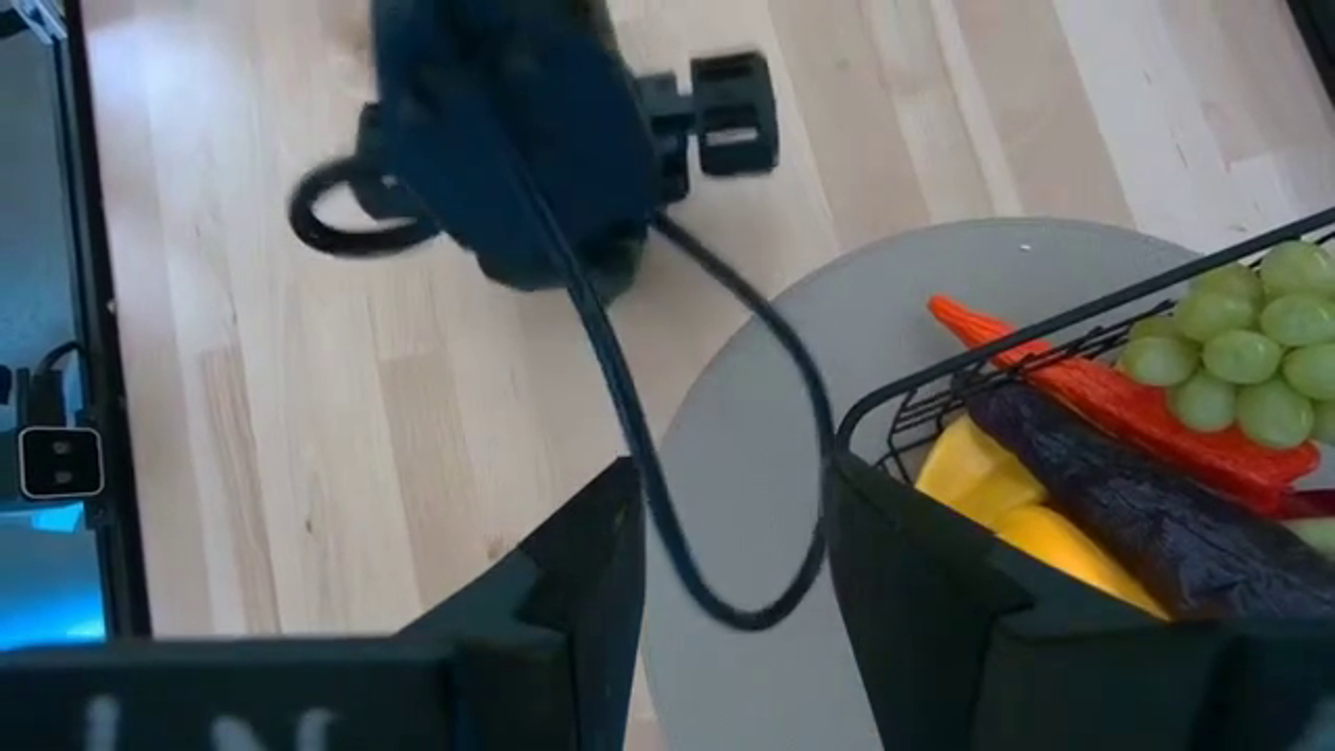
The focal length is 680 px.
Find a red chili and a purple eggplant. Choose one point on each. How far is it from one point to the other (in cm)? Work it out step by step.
Red chili: at (1085, 376), depth ≈ 27.5 cm
Purple eggplant: at (1169, 501), depth ≈ 22.1 cm
Difference in the image plane ≈ 4.2 cm
Depth difference = 27.5 - 22.1 = 5.4 cm
Straight-line distance = sqrt(difference in the image plane^2 + depth difference^2) = sqrt(4.2^2 + 5.4^2) = 6.8 cm
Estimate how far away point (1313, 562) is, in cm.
19.8
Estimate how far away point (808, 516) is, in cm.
34.4
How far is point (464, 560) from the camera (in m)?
0.38
